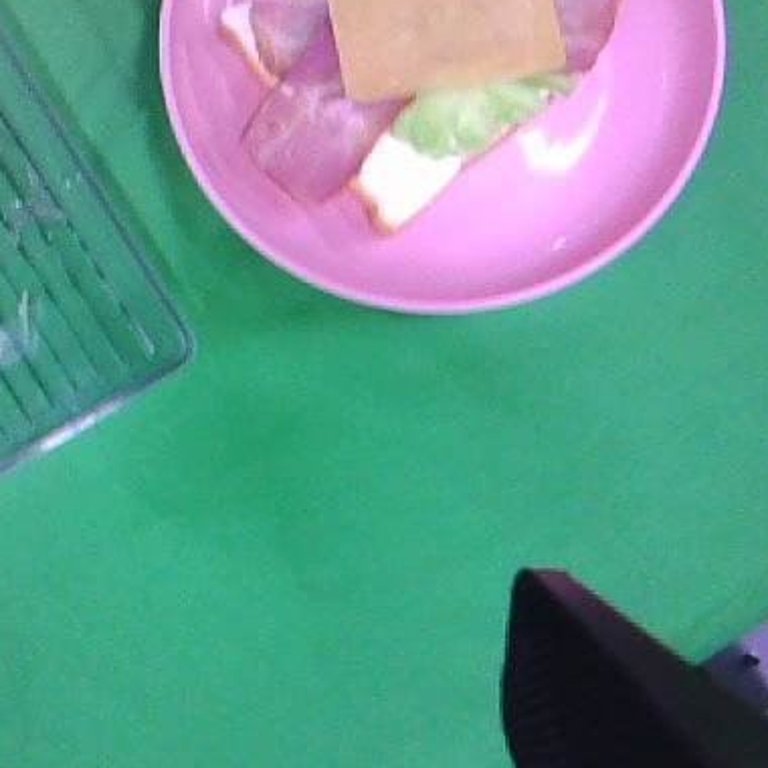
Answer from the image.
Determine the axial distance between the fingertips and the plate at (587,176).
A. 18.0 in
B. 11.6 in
B
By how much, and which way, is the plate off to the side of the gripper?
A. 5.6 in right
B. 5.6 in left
A
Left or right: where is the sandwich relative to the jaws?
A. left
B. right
B
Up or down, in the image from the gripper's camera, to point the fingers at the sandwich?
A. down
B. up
B
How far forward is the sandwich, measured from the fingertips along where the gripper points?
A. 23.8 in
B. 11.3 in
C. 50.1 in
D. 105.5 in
B
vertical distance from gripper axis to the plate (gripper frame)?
0.3 in up
